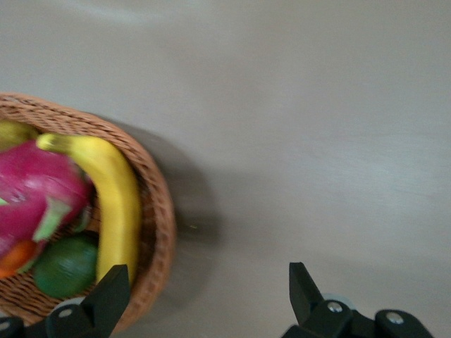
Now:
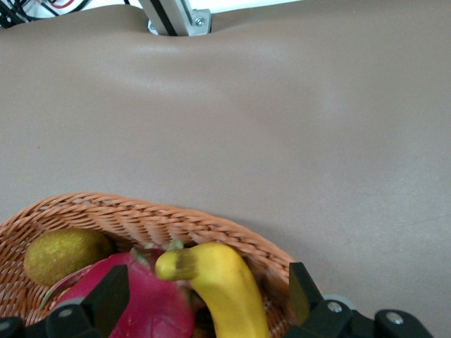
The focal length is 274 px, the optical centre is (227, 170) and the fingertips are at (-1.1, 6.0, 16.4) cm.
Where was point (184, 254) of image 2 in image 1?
[61, 137]
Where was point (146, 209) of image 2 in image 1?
[57, 110]
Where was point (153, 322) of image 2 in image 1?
[46, 180]
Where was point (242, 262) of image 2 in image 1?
[118, 153]
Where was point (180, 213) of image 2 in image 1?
[79, 115]
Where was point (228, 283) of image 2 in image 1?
[99, 162]
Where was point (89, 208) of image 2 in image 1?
[17, 105]
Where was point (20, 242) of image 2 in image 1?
out of view
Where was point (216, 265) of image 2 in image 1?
[88, 148]
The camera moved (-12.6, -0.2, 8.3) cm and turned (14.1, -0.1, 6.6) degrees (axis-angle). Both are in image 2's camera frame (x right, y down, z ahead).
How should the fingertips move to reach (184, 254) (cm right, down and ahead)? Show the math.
Same point in image 1: (61, 137)
Lens distortion: small
With the camera's turn undone = (61, 137) rotated by (-14.1, 0.1, -6.6) degrees = (61, 224)
Parallax in x = 61 − 184 = -123 px
Pixels from centre = 61 − 227 = -166 px
Depth = (focal length × move right − pixels from centre × move ahead) ÷ parallax = (274 × (-12.6) − (-166) × 8.3) ÷ (-123) = (-3452.4 − (-1377.8)) ÷ (-123) = -2074.6 ÷ (-123) = 16.9 cm
Right of the camera = (x − centre x) × depth ÷ focal length = (184 − 227) × 16.9 ÷ 274 = -2.7 cm
Down from the camera = (y − centre y) × depth ÷ focal length = (254 − 170) × 16.9 ÷ 274 = 5.2 cm
Offset = (right, down, depth) − fingertips = (-2.7, 5.2, 16.9) − (-1.1, 6.0, 16.4) = (-1.6, -0.8, 0.5) cm
Between the fingers? maybe
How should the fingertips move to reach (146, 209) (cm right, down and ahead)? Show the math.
Same point in image 1: (57, 110)
Lens distortion: small
With the camera's turn undone = (57, 110) rotated by (-14.1, 0.1, -6.6) degrees = (58, 198)
Parallax in x = 58 − 146 = -88 px
Pixels from centre = 58 − 227 = -169 px
Depth = (focal length × move right − pixels from centre × move ahead) ÷ parallax = (274 × (-12.6) − (-169) × 8.3) ÷ (-88) = (-3452.4 − (-1402.7)) ÷ (-88) = -2049.7 ÷ (-88) = 23.3 cm
Right of the camera = (x − centre x) × depth ÷ focal length = (146 − 227) × 23.3 ÷ 274 = -6.9 cm
Down from the camera = (y − centre y) × depth ÷ focal length = (209 − 170) × 23.3 ÷ 274 = 3.3 cm
Offset = (right, down, depth) − fingertips = (-6.9, 3.3, 23.3) − (-1.1, 6.0, 16.4) = (-5.8, -2.7, 6.9) cm
Between the fingers? no
